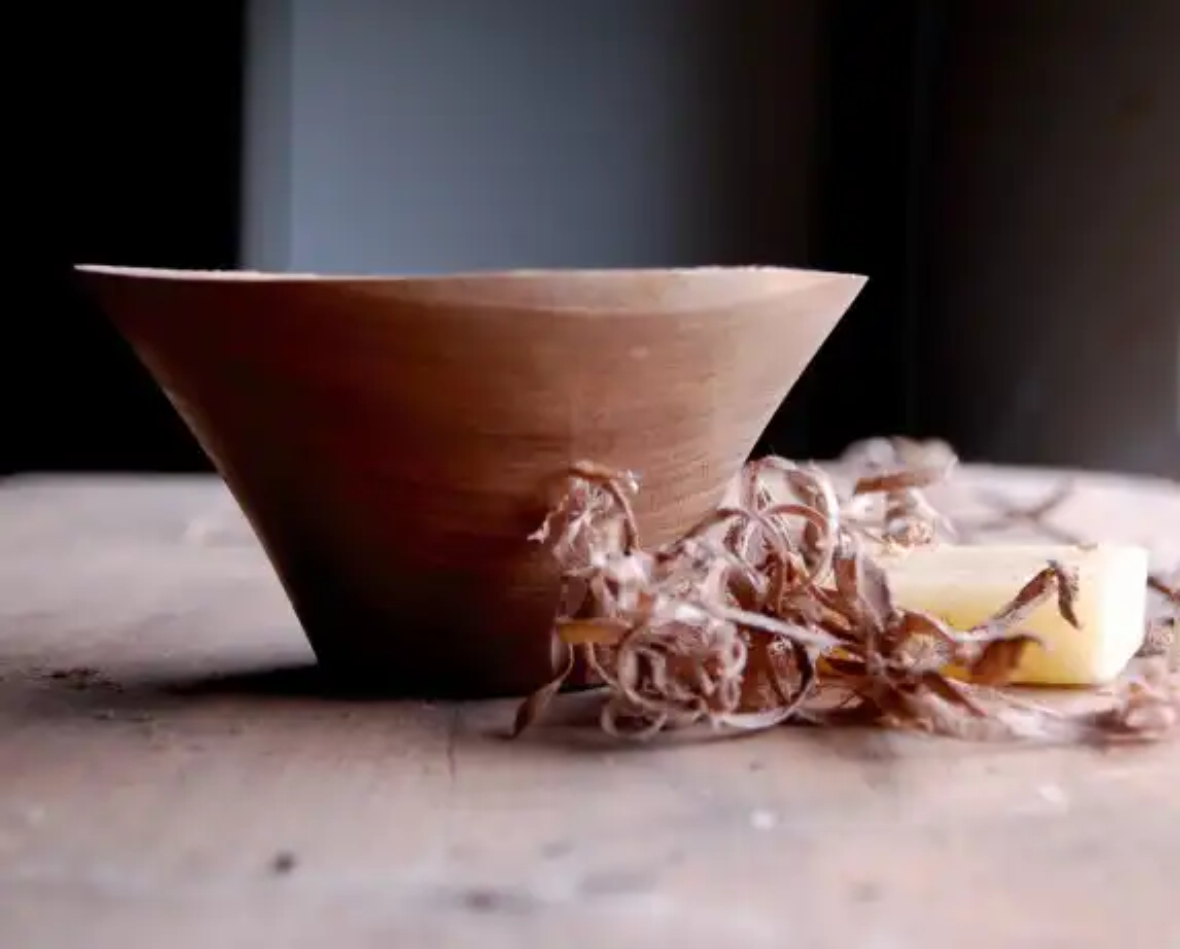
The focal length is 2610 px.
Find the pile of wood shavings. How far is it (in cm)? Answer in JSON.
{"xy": [800, 612], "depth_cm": 48.1}
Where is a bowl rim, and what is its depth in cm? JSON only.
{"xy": [439, 276], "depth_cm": 45.1}
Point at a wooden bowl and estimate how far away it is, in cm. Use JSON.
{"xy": [462, 433], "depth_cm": 46.2}
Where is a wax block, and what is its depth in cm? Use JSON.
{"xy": [1008, 573], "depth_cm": 51.9}
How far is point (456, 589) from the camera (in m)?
0.479
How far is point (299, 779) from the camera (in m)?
0.428
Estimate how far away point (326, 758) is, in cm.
44.0
